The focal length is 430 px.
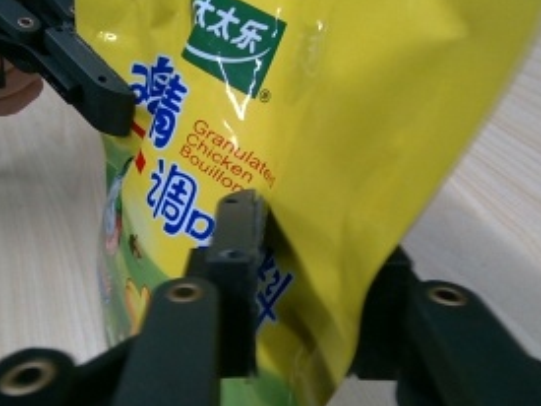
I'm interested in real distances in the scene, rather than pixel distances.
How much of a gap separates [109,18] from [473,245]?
18.9cm

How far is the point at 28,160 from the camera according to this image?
32.7 cm

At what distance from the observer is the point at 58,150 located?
330 mm

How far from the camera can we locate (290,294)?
0.092m

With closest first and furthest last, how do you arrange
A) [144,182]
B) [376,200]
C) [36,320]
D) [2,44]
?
[376,200] → [144,182] → [2,44] → [36,320]

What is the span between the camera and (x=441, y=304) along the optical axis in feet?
0.224

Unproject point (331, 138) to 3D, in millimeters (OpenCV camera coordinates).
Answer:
(10, -11, 73)

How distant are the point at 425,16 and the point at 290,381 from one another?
0.075m

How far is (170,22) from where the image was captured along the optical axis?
135 millimetres

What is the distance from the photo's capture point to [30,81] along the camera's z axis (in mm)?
221

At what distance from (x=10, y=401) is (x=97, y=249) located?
218 mm

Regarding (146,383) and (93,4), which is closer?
(146,383)

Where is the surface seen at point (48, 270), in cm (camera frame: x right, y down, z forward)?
(-13.3, 4.1, 24.9)

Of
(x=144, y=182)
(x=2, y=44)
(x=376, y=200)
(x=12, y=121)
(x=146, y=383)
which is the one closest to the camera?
(x=146, y=383)

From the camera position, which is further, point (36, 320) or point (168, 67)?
point (36, 320)

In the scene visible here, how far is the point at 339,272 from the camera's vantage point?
0.080 m

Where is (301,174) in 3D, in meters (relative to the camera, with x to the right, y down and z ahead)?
(0.006, -0.005, 0.082)

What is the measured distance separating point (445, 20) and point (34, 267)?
10.50 inches

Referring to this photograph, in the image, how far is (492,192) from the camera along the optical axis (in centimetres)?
23.1

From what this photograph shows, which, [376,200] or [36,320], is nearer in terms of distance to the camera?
[376,200]

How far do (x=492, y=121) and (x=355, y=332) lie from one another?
0.763 feet

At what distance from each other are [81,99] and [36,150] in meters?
0.220

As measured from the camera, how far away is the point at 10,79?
205 mm
